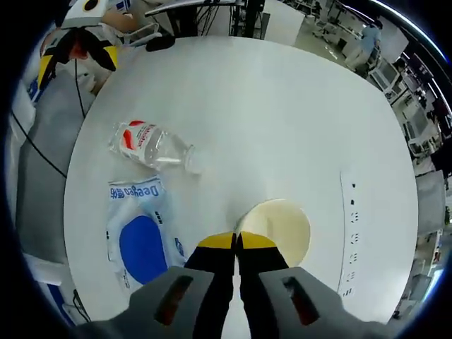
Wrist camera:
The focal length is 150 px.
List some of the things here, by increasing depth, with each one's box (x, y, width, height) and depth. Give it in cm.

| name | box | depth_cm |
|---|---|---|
| blue white wipes package | [106, 176, 80, 119] | 15.0 |
| clear plastic bottle | [109, 120, 93, 54] | 15.1 |

